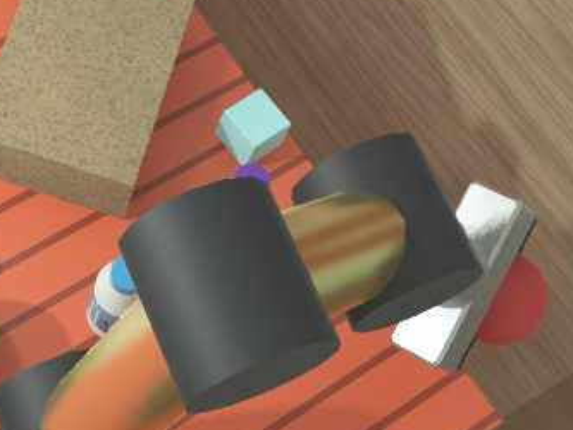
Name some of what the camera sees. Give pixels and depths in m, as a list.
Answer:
- box [81, 79]: 1.125 m
- cube [252, 128]: 1.180 m

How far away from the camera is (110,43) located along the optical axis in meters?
1.147

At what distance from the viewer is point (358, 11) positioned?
1624 millimetres

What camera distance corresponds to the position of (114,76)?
1.134 m

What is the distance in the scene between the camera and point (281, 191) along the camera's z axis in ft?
3.980

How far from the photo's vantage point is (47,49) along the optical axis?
1129 mm

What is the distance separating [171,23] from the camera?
1.171 metres
